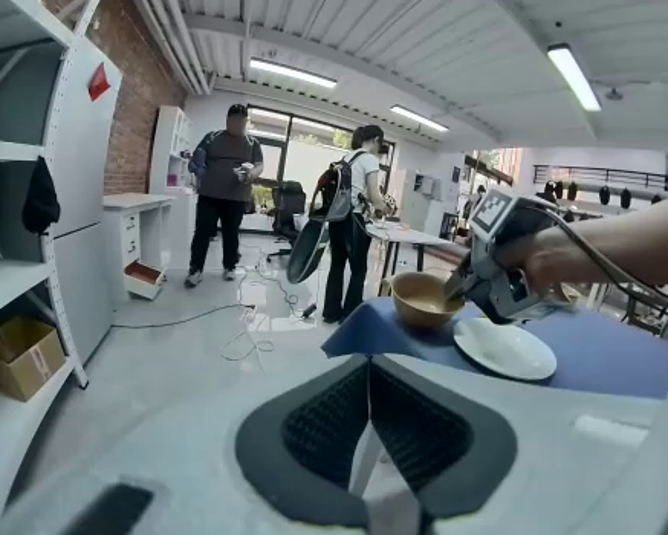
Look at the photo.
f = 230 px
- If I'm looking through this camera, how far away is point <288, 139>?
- About 4.34m.
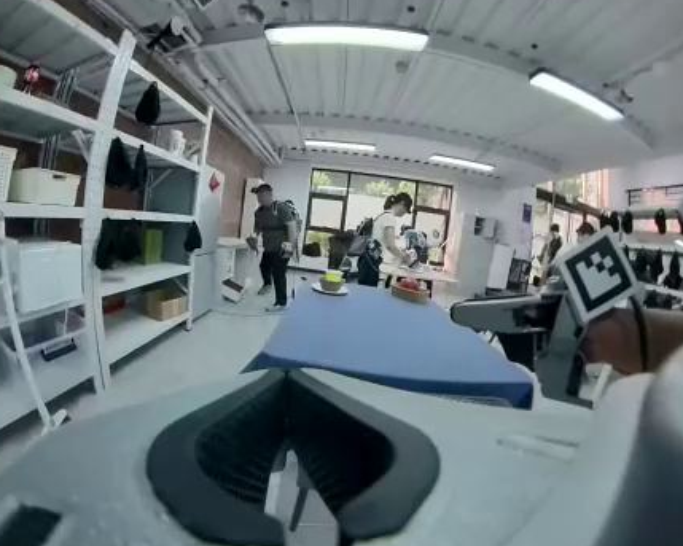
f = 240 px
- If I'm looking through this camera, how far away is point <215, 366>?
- About 1.55m.
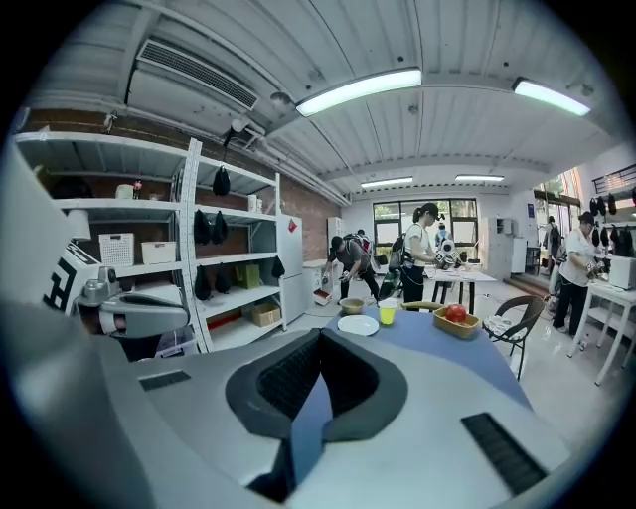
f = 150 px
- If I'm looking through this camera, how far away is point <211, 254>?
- About 1.59m.
